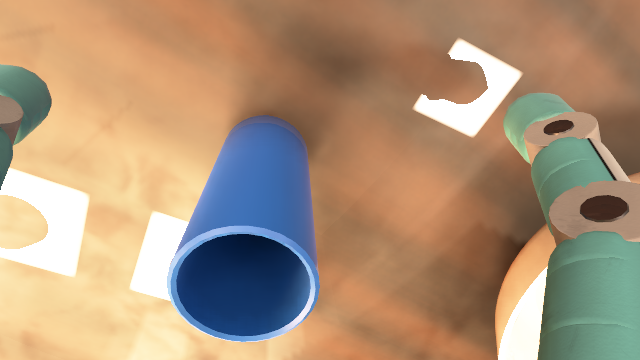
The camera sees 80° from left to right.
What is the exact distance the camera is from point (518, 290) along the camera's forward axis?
0.603 ft

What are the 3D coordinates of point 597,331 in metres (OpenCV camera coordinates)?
(0.047, 0.025, 0.064)

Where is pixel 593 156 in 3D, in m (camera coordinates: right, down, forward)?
(0.073, -0.006, 0.102)

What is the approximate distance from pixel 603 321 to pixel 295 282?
8.4cm

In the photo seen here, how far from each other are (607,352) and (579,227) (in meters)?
0.031

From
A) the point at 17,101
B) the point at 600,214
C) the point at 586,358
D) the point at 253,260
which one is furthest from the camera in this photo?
the point at 253,260

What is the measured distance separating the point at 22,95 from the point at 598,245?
0.157 meters

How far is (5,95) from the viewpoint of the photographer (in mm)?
112

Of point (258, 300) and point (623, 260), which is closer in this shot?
point (623, 260)

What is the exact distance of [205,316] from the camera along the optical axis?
115 mm

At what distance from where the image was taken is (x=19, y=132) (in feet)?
0.379

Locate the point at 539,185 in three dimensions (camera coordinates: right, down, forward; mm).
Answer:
(62, 2, 109)

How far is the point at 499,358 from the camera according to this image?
195mm

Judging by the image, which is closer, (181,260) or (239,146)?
(181,260)

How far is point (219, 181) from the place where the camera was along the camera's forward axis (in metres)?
0.125

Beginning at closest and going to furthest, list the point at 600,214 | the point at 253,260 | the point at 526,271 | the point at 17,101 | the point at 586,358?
1. the point at 586,358
2. the point at 600,214
3. the point at 17,101
4. the point at 253,260
5. the point at 526,271

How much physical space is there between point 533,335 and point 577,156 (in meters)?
0.186

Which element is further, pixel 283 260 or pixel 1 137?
pixel 283 260

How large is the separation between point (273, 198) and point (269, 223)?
14mm

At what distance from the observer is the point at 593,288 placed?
0.231ft

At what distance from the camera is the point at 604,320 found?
0.215 feet

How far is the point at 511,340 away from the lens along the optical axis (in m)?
0.233

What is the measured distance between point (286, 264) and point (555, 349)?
90 mm
